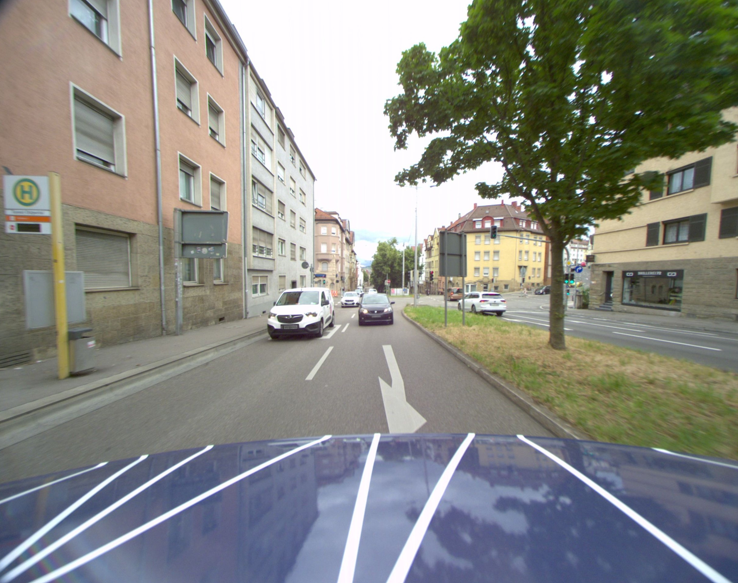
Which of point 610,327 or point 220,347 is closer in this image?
point 220,347

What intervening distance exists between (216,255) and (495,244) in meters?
54.5

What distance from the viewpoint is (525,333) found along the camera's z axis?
901cm

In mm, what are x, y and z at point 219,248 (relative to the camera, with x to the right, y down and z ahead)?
(-4703, -1363, 8976)

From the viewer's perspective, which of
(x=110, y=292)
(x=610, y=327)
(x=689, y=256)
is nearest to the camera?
(x=110, y=292)

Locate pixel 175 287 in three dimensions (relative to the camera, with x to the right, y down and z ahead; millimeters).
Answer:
(-6066, -108, 9024)

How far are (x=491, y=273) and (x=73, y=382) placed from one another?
2289 inches

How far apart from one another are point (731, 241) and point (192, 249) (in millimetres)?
24577

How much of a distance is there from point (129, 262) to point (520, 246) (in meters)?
58.0

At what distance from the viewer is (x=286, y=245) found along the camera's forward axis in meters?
21.7

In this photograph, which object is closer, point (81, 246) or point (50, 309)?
point (50, 309)

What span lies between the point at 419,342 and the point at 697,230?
734 inches

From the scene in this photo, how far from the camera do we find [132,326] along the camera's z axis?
7.90 meters

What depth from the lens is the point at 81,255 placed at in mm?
6815

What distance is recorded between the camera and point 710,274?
14.4 m

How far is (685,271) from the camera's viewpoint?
15.6m

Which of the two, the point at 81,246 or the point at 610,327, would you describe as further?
the point at 610,327

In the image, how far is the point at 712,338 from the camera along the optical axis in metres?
9.88

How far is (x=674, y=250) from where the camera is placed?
16.3m

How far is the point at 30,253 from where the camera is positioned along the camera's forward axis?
18.4ft

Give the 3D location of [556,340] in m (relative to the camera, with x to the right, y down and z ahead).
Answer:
(3.72, 0.96, 5.38)

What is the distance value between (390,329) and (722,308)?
17.6 meters

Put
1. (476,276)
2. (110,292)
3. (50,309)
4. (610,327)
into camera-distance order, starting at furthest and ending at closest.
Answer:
1. (476,276)
2. (610,327)
3. (110,292)
4. (50,309)
